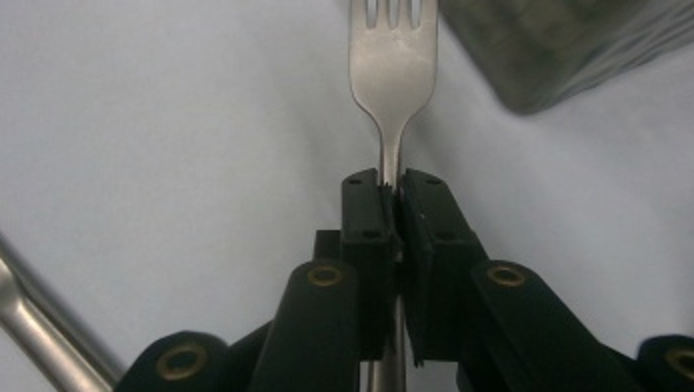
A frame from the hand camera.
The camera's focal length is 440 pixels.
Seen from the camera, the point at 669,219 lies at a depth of 0.146 meters.
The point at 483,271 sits 0.071 meters from the camera.
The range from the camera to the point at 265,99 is 0.146 meters.
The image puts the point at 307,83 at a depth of 0.150 meters.
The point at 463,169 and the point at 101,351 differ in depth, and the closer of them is the point at 101,351.
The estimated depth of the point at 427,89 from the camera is 0.103 meters.
